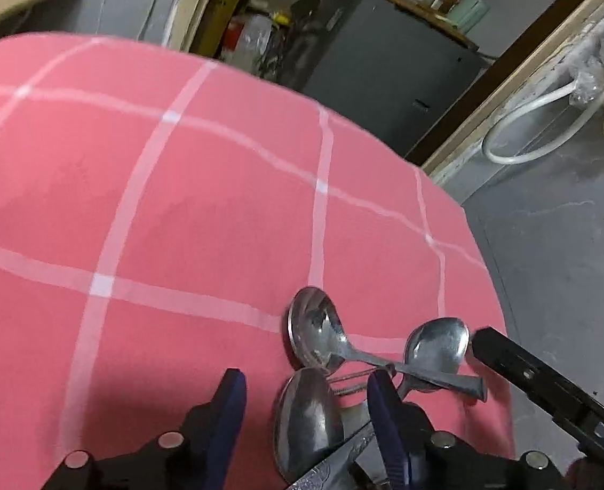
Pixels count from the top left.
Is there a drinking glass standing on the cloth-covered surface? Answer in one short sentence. No, there is no drinking glass on it.
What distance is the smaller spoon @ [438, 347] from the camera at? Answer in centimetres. Roughly 17.5 cm.
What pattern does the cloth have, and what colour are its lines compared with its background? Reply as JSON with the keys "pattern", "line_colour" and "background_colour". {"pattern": "checked grid", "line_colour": "pale pink", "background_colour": "pink"}
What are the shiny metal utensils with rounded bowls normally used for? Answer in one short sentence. They are normally used for eating, stirring or serving food.
